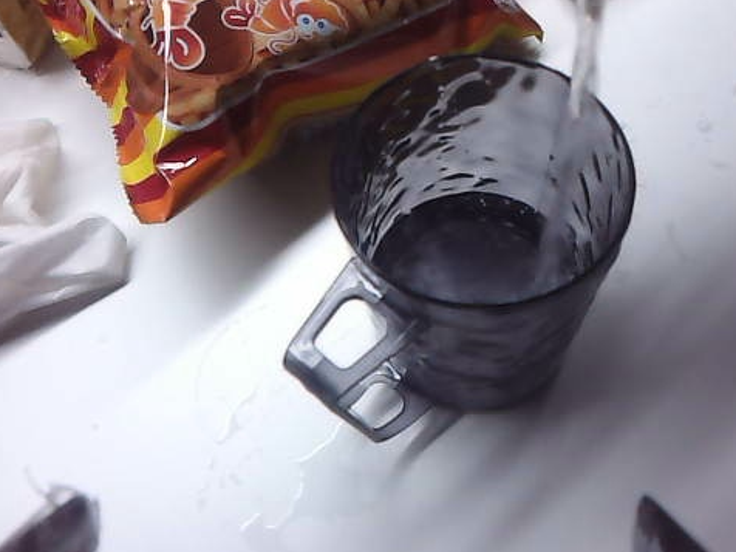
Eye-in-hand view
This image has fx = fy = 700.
Prompt: How far does the camera sit from the snack bag at 274,17 (centimetres)?
Response: 24.6 cm

Prompt: Camera-to-point at 14,124 range (centimetres)?
Response: 31.8 cm

Prompt: Would the point at 331,249 be more than 70 cm from the camera in this shot?
Response: no

Prompt: Could you check if the point at 23,152 is closer to the camera than 12 cm?
Response: no

